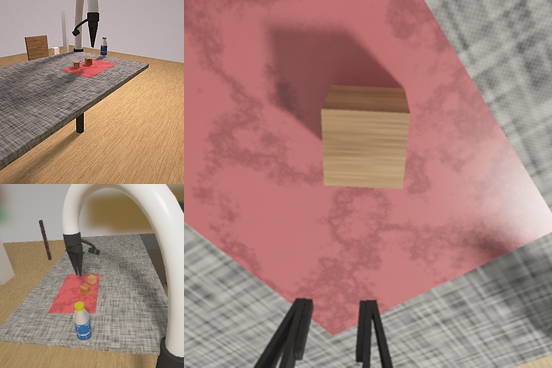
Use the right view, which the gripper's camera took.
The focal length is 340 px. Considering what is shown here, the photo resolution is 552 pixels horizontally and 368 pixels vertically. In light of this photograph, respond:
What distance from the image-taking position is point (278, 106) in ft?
0.633

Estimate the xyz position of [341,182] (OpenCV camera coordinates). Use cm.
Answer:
(-1.3, -0.1, 17.1)

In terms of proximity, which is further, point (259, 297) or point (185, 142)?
point (259, 297)

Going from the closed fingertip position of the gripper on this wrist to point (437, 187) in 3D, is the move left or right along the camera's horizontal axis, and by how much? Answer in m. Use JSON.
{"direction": "right", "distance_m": 0.056}

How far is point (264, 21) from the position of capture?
170 millimetres

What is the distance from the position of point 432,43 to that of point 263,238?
0.173 m

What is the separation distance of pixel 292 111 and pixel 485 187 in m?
0.130

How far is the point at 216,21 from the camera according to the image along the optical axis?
0.560 ft

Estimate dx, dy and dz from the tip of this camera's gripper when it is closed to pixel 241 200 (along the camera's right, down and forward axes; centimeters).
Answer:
(-7.5, -3.0, 11.3)

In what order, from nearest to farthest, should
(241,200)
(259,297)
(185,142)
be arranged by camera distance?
1. (185,142)
2. (241,200)
3. (259,297)

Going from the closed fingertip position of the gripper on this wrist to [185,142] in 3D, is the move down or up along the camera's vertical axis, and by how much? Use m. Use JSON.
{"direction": "up", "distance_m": 0.066}

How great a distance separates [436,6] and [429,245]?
0.154m

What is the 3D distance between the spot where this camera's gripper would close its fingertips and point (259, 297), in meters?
0.191

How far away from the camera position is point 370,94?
173mm

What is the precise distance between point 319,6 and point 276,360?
0.154 metres

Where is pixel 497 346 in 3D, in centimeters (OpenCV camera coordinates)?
(11.9, 14.9, 30.6)

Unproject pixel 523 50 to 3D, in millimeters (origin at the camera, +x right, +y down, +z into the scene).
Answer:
(81, -70, 174)

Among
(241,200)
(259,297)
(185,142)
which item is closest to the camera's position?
(185,142)

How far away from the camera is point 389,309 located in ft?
0.932

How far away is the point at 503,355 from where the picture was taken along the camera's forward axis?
0.314m

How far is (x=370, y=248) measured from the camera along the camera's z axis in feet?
0.810

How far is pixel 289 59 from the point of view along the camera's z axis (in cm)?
17.9

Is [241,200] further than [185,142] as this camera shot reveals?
Yes

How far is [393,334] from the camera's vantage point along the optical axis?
302 millimetres

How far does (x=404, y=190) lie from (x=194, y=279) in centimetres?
18.6

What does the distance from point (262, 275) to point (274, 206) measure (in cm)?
6.9
